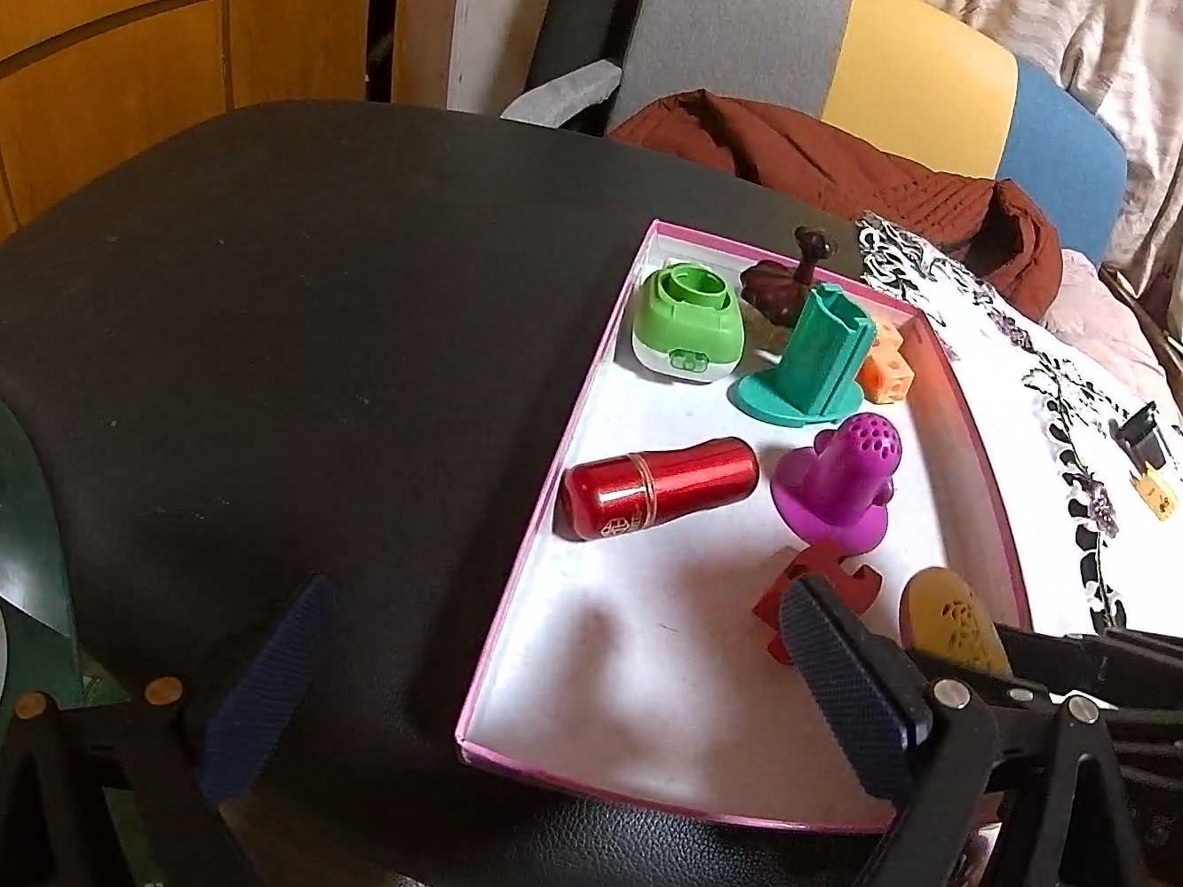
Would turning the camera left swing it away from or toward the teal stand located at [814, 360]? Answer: away from
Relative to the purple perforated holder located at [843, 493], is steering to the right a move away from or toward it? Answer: toward
